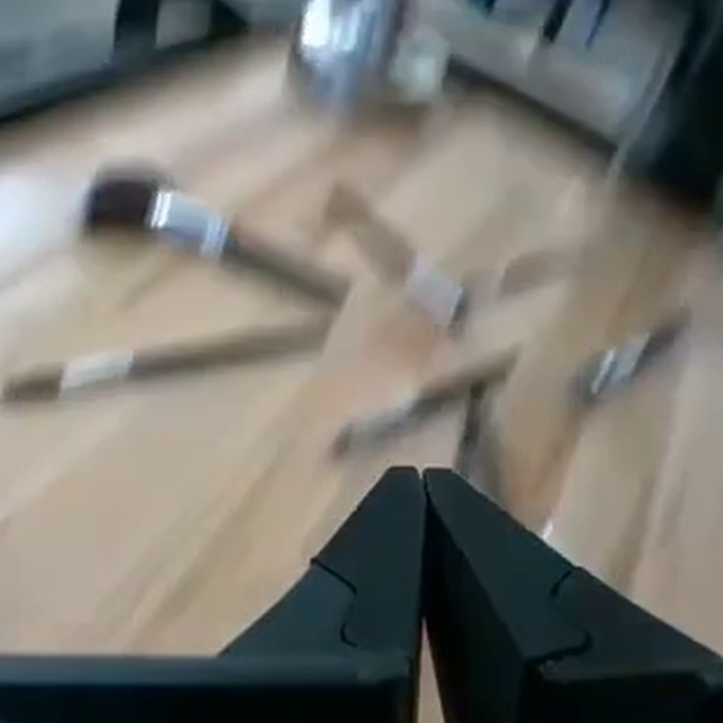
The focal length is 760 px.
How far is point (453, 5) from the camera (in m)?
0.767
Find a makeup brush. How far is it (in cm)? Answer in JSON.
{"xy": [47, 383], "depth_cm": 31.3}
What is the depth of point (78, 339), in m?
0.334
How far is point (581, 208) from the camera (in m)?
0.554
